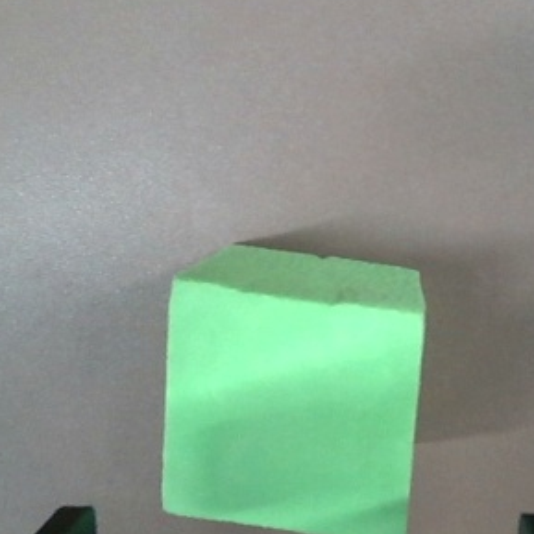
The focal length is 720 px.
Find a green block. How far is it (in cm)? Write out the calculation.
Pixel: (292, 416)
Opposite edges: (167, 382), (416, 404)
Apparent span = √((416 − 167)² + (404 − 382)²) = 250 px
Physical span ≈ 5.9 cm
Distance = focal length × physical span ÷ apparent span = 720 × 5.9 ÷ 250 = 17.0 cm
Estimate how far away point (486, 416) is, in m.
0.23
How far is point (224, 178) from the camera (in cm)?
22.0
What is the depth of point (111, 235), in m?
0.23
